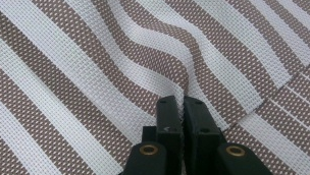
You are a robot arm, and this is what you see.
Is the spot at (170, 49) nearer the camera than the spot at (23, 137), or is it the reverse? The spot at (23, 137)
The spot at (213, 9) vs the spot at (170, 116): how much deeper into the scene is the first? 4.8 centimetres
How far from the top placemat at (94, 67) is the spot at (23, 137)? 4.4 centimetres
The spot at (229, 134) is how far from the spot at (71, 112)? 7.3 centimetres
